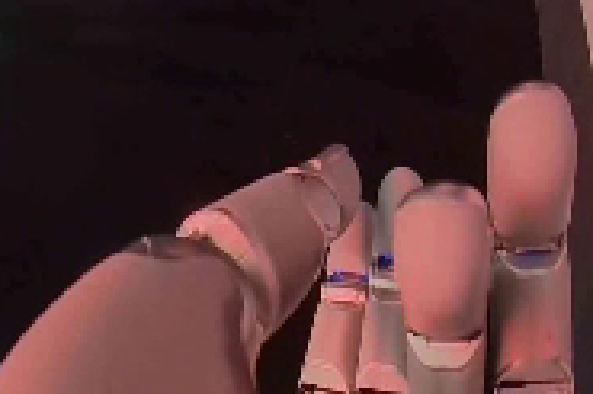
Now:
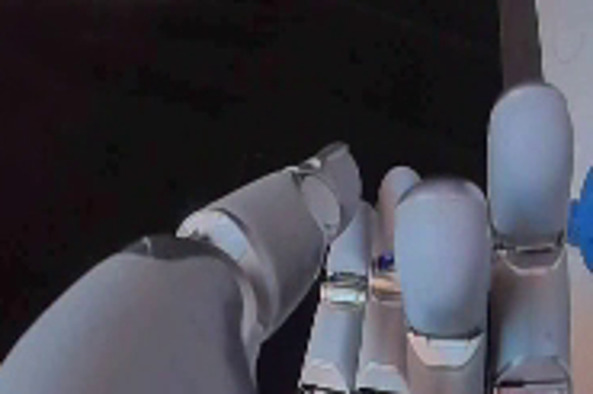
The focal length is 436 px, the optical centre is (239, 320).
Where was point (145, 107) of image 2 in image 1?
[171, 96]
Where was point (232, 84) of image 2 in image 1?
[258, 69]
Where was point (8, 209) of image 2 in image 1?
[34, 206]
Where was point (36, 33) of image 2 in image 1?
[56, 30]
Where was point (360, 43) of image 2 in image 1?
[386, 22]
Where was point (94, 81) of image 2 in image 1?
[117, 74]
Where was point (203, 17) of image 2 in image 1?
[225, 4]
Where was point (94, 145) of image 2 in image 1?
[120, 137]
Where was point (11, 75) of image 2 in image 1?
[32, 72]
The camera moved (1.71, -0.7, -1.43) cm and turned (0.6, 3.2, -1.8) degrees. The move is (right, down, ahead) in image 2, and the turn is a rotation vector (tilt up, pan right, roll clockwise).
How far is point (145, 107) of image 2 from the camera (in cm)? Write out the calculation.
Match in image 1: (171, 96)
Lens distortion: too large to triangulate
Depth by eye: about 73.2 cm
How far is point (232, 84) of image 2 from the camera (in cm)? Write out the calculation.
Match in image 1: (258, 69)
Lens distortion: too large to triangulate
Depth by eye: about 72.8 cm
